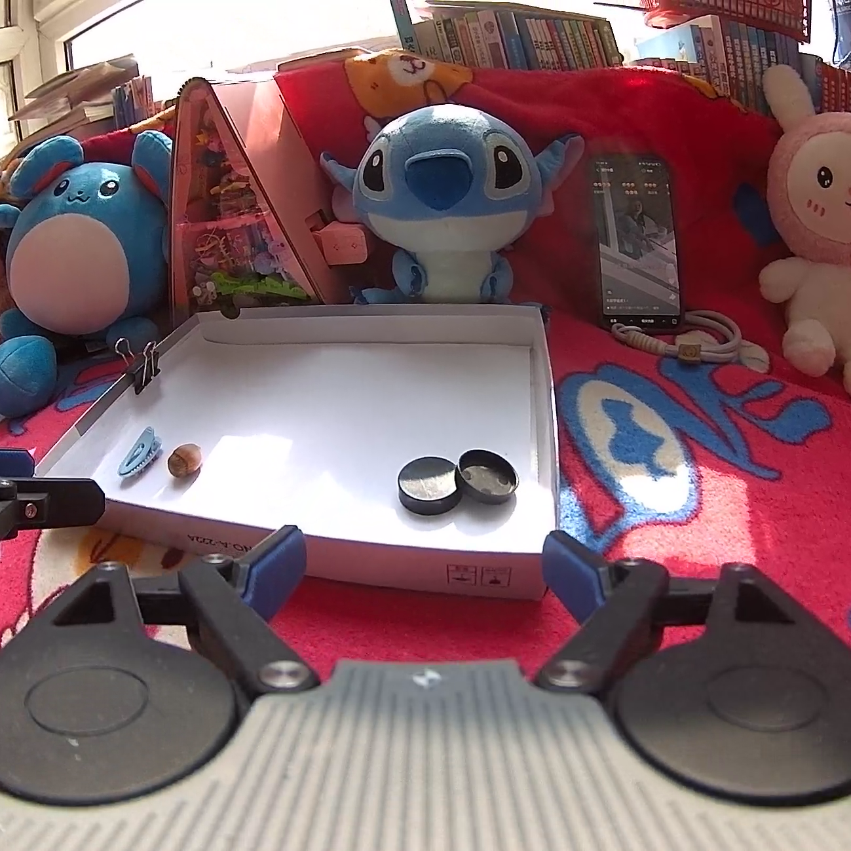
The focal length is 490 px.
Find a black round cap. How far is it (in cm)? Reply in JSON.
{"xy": [428, 491], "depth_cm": 24.3}
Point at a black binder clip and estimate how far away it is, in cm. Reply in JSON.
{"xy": [141, 367], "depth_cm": 32.4}
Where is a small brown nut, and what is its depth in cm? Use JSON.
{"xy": [185, 462], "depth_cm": 26.3}
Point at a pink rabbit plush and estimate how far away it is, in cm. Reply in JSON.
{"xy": [836, 308], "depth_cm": 29.5}
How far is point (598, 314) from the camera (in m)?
0.407
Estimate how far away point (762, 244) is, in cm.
36.7
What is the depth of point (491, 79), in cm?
37.7
